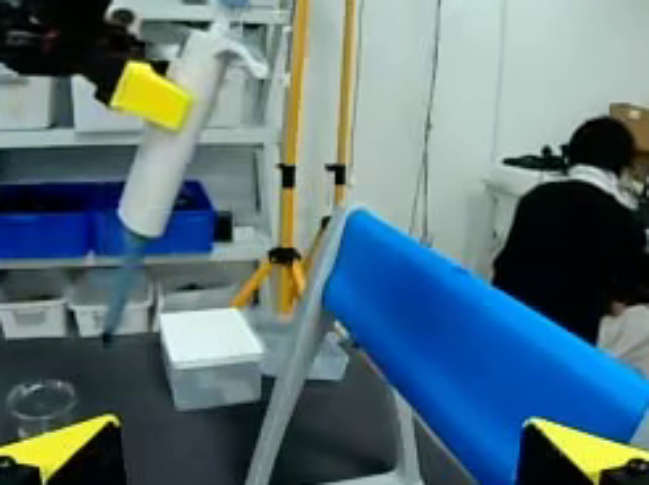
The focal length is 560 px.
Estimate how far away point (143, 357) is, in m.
0.693
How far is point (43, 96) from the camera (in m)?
1.649
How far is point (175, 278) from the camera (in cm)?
225.3
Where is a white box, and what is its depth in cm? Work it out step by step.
Pixel: (212, 351)
Edges: (163, 364), (263, 352)
Apparent size = √((263 - 163)² + (364 - 352)²) = 101 px
Physical size ≈ 10.9 cm
Depth = focal length × physical size / apparent size = 560 × 10.9 / 101 = 60.4 cm
